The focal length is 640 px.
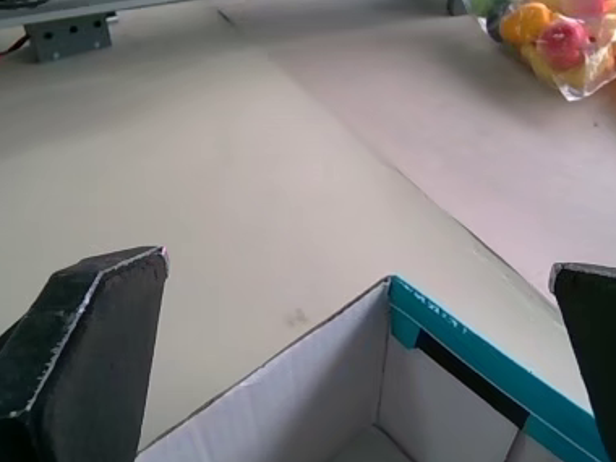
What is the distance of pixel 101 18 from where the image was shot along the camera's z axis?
1.662 feet

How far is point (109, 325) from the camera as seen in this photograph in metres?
0.075

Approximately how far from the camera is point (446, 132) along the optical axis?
0.431 metres

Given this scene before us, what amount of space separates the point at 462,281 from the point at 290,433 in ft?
0.479

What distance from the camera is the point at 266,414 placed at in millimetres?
194

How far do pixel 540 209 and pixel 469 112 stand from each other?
0.111 m

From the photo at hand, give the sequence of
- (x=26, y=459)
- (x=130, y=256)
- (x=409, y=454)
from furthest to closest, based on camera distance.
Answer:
(x=409, y=454)
(x=130, y=256)
(x=26, y=459)

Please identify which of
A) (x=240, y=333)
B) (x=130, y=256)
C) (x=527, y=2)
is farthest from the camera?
(x=527, y=2)

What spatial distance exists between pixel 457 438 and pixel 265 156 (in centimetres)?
24.2

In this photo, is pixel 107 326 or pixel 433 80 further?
pixel 433 80

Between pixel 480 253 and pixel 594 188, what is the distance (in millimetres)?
97

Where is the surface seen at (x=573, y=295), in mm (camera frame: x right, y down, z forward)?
(40, 10, 96)

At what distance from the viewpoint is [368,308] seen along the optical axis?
0.203 metres

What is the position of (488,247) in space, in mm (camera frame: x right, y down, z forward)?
(96, 9, 342)

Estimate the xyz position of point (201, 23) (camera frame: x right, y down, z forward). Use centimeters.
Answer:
(-9.2, -18.1, 56.3)

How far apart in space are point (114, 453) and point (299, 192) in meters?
0.311

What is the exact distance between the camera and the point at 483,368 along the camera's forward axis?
18.6 cm

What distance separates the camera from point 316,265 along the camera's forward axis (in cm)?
33.3

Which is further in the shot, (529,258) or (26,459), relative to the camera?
(529,258)

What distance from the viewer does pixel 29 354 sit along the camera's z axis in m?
0.064

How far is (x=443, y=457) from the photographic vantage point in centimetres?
22.2

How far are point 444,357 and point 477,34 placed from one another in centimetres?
41.9

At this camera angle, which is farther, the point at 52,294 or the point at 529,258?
the point at 529,258
